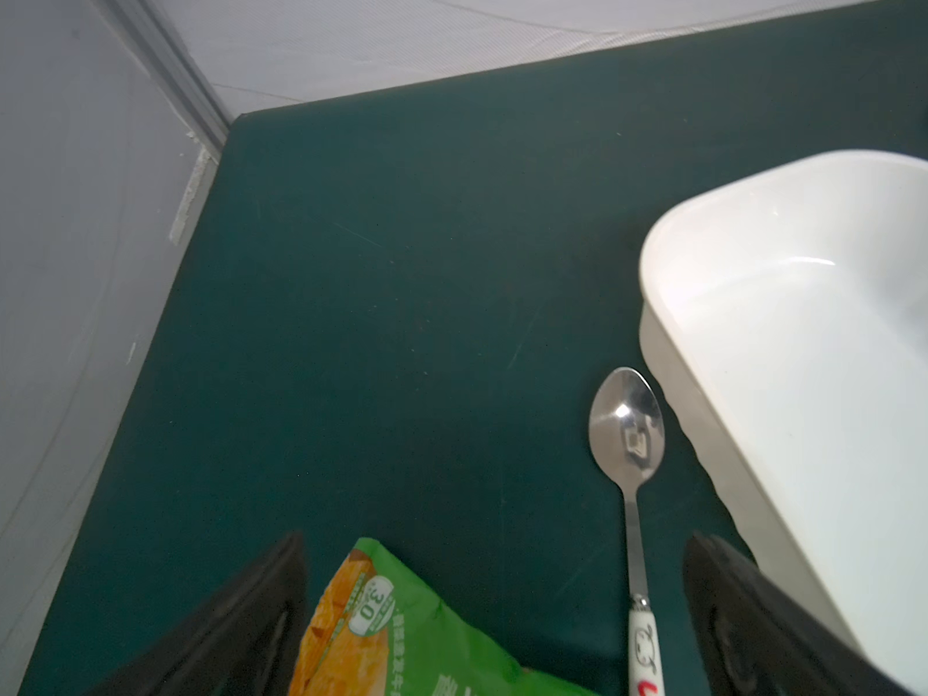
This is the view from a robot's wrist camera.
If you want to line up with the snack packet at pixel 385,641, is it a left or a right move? left
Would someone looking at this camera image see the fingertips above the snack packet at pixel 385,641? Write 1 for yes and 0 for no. 1
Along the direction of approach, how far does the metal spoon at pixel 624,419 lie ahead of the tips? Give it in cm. 8.9
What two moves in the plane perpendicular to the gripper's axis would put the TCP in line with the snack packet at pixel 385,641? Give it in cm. left 4.5 and down 7.6
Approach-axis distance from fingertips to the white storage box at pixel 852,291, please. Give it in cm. 15.4
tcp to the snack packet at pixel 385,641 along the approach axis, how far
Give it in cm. 2.2
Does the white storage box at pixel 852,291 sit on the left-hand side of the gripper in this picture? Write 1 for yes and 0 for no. 0
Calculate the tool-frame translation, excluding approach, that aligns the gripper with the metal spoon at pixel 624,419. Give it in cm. right 5.9 and down 2.8
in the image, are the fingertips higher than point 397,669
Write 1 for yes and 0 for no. 1
